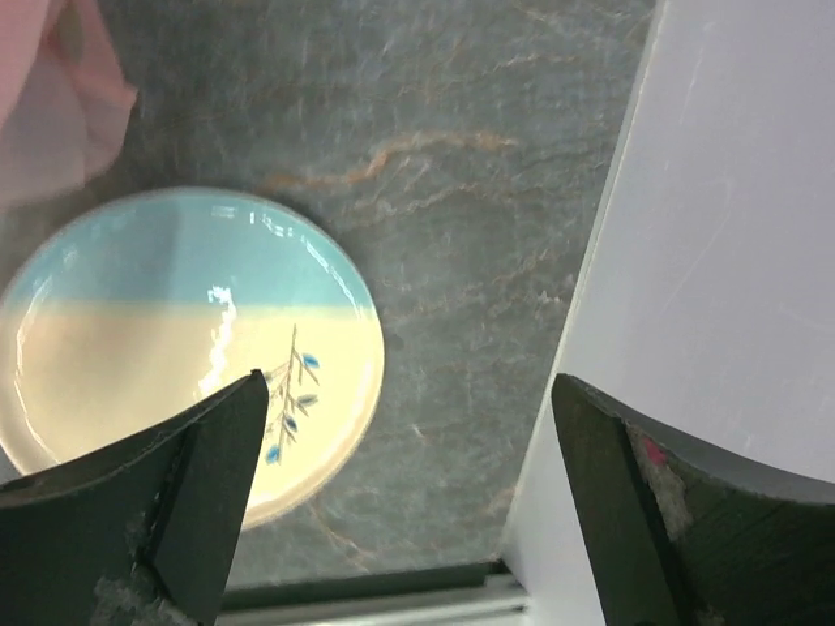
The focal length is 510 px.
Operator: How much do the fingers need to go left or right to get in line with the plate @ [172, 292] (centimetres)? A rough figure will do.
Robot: Close to 13 cm to the left.
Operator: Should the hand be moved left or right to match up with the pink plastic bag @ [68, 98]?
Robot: Pretty sure it's left.
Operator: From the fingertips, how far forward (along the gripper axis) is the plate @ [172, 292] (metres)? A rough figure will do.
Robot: Around 0.11 m to go.
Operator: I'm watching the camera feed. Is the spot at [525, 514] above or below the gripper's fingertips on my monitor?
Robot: The spot at [525, 514] appears below the gripper's fingertips in the image.
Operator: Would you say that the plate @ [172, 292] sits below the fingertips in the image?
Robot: No.
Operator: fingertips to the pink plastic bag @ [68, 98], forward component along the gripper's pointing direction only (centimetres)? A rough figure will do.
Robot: Roughly 16 cm ahead of the tips.
